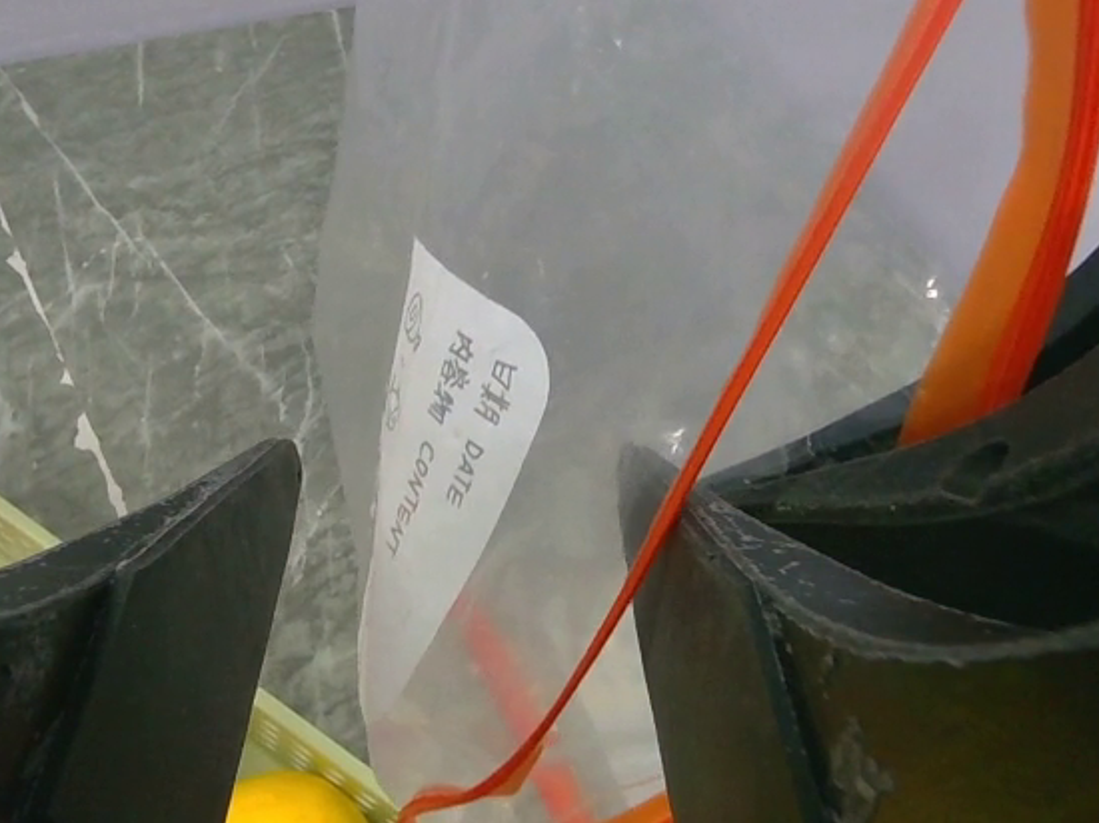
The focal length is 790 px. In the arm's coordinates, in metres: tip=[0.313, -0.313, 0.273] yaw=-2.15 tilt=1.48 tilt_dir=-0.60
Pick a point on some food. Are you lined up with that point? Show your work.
Food: at (278, 808)
Going straight down, the gripper lands at: (366, 720)
Gap right in the picture ≈ -0.033 m
Gap up in the picture ≈ -0.042 m
Picture right, in the arm's axes = (cos(yaw), sin(yaw)) = (cos(-2.15), sin(-2.15)) = (-0.547, -0.837)
Picture up, in the arm's axes = (-sin(yaw), cos(yaw)) = (0.837, -0.547)
Move = gap right × picture right + gap up × picture up = -0.033 × (-0.547, -0.837) + (-0.042) × (0.837, -0.547) = (-0.017, 0.051) m
Target = tip + move = (0.313, -0.313) + (-0.017, 0.051) = (0.296, -0.262) m
Length of the move = √((-0.017)² + 0.051²) = 0.054 m
Lined up (within 0.02 m)? 0.054 ≥ 0.02, so no
